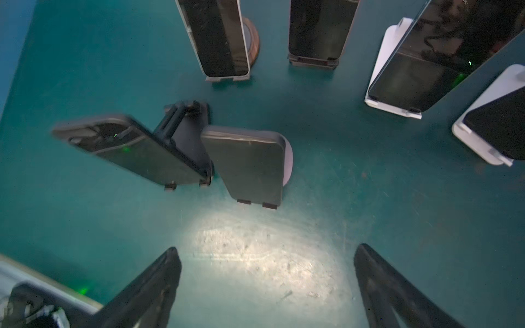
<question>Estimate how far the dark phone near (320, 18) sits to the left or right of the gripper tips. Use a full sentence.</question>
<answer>I need to move sideways to line up with the dark phone near (320, 18), and the move is 63 mm right.</answer>
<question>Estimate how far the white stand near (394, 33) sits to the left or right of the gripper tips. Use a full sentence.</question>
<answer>I need to move sideways to line up with the white stand near (394, 33), and the move is 176 mm right.</answer>
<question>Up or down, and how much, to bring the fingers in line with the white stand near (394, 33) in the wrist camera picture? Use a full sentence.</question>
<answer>The vertical component of the white stand near (394, 33)'s offset from the gripper axis, in the wrist image, is 117 mm up.</answer>
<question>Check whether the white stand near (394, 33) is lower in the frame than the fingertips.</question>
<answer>No.</answer>
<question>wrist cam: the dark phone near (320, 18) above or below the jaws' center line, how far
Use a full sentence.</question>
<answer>In the tool frame, the up-or-down offset from the tool line to the dark phone near (320, 18) is 126 mm up.</answer>
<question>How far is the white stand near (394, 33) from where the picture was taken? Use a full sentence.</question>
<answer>In this image, the depth of the white stand near (394, 33) is roughly 247 mm.</answer>
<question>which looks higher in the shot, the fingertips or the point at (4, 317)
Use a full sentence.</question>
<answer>In the shot, the fingertips appear higher than the point at (4, 317).</answer>
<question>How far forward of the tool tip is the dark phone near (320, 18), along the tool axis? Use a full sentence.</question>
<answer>Depth-wise, along the approach, the dark phone near (320, 18) lies in front of the fingers by 189 mm.</answer>
